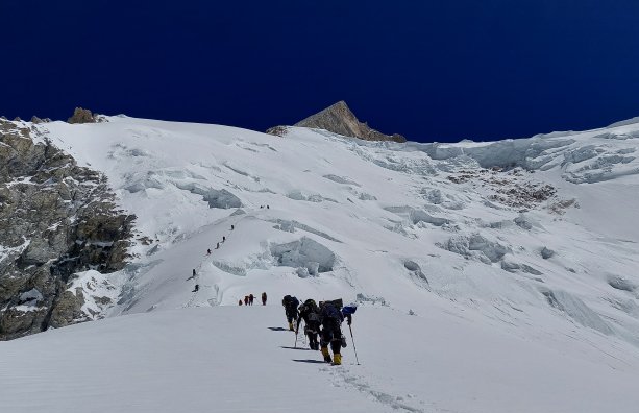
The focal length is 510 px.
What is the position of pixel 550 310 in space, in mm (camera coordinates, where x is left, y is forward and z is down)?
(-18044, 39436, 8094)

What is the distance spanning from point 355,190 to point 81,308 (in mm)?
41666

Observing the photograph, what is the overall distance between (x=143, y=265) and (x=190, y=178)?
17.0 meters

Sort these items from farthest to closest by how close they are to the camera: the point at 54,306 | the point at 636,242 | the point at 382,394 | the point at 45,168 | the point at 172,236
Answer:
the point at 636,242 > the point at 45,168 > the point at 172,236 > the point at 54,306 > the point at 382,394

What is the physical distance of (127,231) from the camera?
4713 cm

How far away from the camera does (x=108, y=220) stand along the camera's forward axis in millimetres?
48785

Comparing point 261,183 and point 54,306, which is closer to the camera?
point 54,306

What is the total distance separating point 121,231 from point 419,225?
34305 mm

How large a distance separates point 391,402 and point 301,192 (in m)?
55.0

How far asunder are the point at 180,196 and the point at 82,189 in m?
11.1

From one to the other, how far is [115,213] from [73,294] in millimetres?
12830

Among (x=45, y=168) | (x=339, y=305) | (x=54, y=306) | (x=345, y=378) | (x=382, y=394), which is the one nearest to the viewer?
(x=382, y=394)

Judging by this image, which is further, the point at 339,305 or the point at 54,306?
the point at 54,306

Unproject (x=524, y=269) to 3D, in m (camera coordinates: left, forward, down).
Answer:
(-19.83, 48.89, 6.10)

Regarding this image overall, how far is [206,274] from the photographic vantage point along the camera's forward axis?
33.4 m

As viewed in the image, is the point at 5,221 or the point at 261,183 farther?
the point at 261,183

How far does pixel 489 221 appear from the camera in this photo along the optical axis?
223ft

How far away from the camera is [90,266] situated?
45.7m

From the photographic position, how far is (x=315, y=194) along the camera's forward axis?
62247mm

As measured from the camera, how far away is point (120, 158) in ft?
203

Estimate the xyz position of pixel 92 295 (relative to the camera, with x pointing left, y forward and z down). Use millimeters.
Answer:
(17681, 39063, 6937)

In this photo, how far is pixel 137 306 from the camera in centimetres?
3405

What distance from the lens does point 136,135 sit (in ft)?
234
